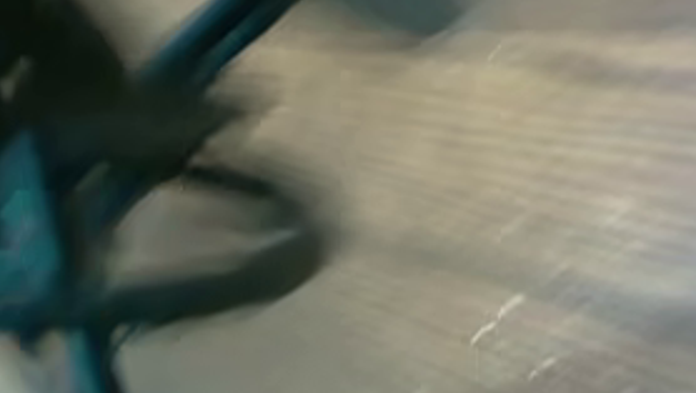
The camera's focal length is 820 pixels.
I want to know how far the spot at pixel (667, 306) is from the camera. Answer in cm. 21.6 centimetres.
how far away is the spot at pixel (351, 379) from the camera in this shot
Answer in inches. 10.5 inches or so.
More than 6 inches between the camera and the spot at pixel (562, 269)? yes
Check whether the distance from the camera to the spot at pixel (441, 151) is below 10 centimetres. no
